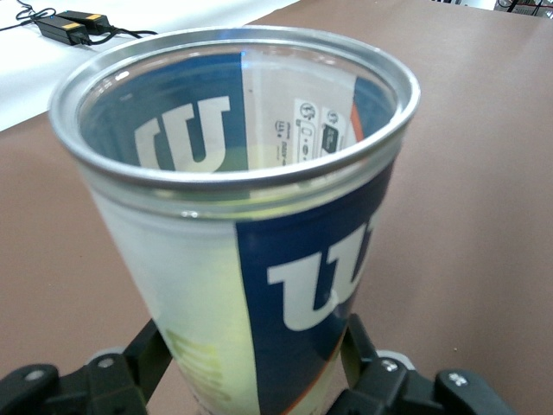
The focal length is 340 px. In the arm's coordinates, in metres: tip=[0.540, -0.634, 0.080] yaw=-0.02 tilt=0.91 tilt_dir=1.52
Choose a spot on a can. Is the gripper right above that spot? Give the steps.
Can: at (235, 150)
Spot straight below the gripper: (261, 395)
Gap right in the picture ≈ -0.010 m
Gap up in the picture ≈ 0.052 m
Picture right, in the arm's axes = (cos(yaw), sin(yaw)) = (cos(-0.02), sin(-0.02)) = (1.000, -0.020)
Picture up, in the arm's axes = (-sin(yaw), cos(yaw)) = (0.020, 1.000)
Move = gap right × picture right + gap up × picture up = -0.010 × (1.000, -0.020) + 0.052 × (0.020, 1.000) = (-0.009, 0.052) m
New position = tip + move = (0.540, -0.634) + (-0.009, 0.052) = (0.531, -0.582) m
Distance to move = √((-0.009)² + 0.052²) = 0.053 m
Lined up (within 0.02 m)? 0.053 ≥ 0.02, so no
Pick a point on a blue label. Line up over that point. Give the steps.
Blue label: at (300, 258)
Spot straight below the gripper: (261, 395)
Gap right in the picture ≈ 0.013 m
Gap up in the picture ≈ -0.028 m, ignoring height (the point only appears above the landing spot because of the viewpoint)
Picture right, in the arm's axes = (cos(yaw), sin(yaw)) = (cos(-0.02), sin(-0.02)) = (1.000, -0.020)
Picture up, in the arm's axes = (-sin(yaw), cos(yaw)) = (0.020, 1.000)
Move = gap right × picture right + gap up × picture up = 0.013 × (1.000, -0.020) + (-0.028) × (0.020, 1.000) = (0.012, -0.028) m
New position = tip + move = (0.540, -0.634) + (0.012, -0.028) = (0.552, -0.662) m
Distance to move = √(0.012² + (-0.028)²) = 0.030 m
Already lined up (within 0.02 m)? 0.030 ≥ 0.02, so no
